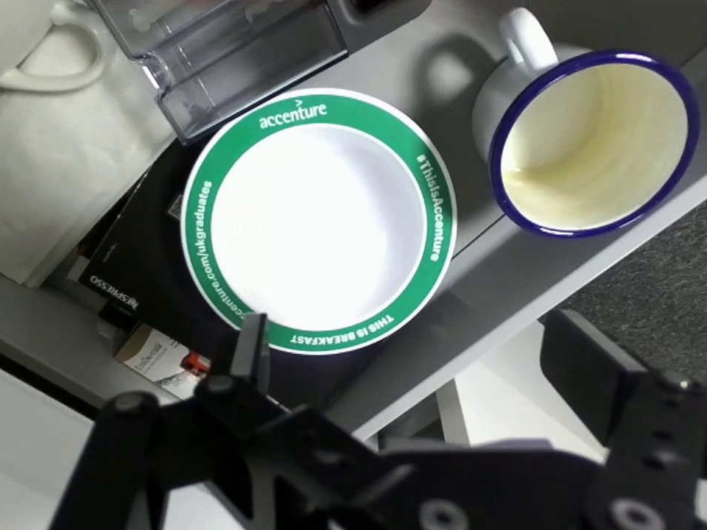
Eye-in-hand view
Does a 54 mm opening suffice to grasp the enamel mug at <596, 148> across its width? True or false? False
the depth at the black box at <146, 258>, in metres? Close to 0.349 m.
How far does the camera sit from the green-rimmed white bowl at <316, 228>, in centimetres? Around 31.8 cm.
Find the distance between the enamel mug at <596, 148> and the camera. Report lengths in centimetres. The enamel mug at <596, 148> sits about 30.1 cm away.
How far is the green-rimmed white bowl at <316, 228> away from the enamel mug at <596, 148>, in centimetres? I get 17.4 cm.
